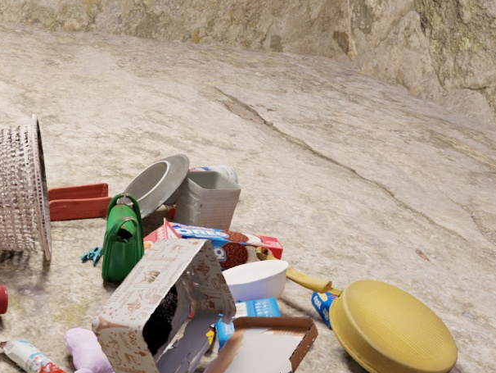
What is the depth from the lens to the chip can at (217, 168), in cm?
152.7
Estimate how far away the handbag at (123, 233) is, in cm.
118.9
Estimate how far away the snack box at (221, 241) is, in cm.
130.1
